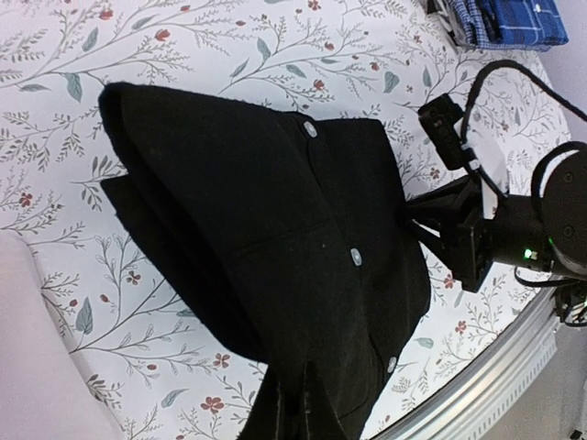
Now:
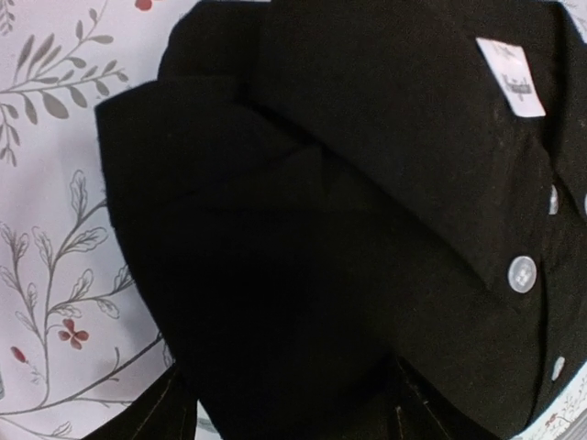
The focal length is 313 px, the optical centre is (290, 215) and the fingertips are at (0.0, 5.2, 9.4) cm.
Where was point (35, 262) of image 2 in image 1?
[114, 248]
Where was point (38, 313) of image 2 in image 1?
[116, 272]
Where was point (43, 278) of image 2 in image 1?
[118, 254]
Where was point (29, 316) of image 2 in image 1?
[111, 275]
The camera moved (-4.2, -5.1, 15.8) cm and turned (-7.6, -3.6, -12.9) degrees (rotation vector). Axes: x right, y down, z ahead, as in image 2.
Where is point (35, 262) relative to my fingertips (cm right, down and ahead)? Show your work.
In image 1: (114, 248)
Lens distortion: too large to triangulate
Estimated depth ≈ 8.3 cm
Right of the camera ≈ -8.9 cm
Down from the camera ≈ 1.6 cm
From the fingertips = (right, down, depth) − fingertips = (-8.9, 1.6, 8.3) − (0.0, 5.2, 9.4) = (-8.9, -3.6, -1.1) cm
Between the fingers? no
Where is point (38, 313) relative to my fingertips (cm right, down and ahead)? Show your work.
In image 1: (116, 272)
Lens distortion: too large to triangulate
Estimated depth ≈ 8.4 cm
Right of the camera ≈ -9.2 cm
Down from the camera ≈ 3.5 cm
From the fingertips = (right, down, depth) − fingertips = (-9.2, 3.5, 8.4) − (0.0, 5.2, 9.4) = (-9.2, -1.7, -1.0) cm
Between the fingers? no
